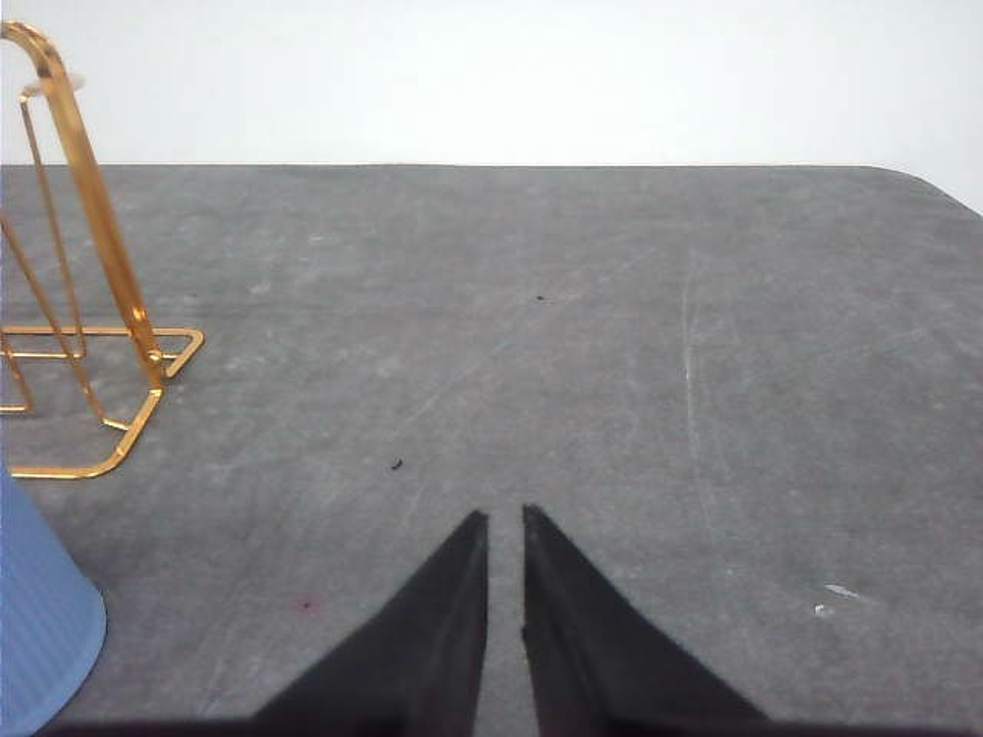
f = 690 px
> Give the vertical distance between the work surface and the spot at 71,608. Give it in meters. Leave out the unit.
0.019
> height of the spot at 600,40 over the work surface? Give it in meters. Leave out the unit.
0.111
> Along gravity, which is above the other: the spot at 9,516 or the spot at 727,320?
spot at 9,516
